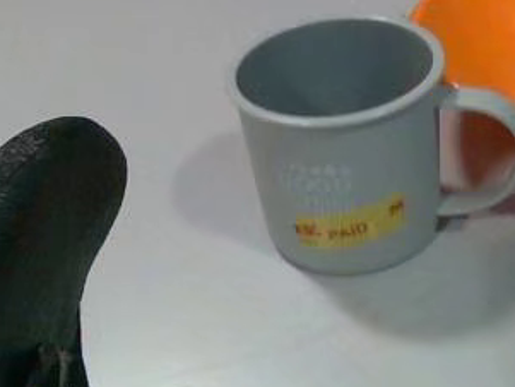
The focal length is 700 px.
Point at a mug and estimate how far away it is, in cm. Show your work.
Pixel: (346, 141)
Endpoints: (253, 171), (509, 99)
Size in pixels = sqrt((509 - 253)^2 + (171 - 99)^2) = 266 px
True size: about 9.7 cm
Distance = focal length * true size / size in pixels = 700 * 9.7 / 266 = 25.5 cm
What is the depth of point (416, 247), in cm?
28.0
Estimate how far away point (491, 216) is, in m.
0.293
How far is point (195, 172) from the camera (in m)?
0.354
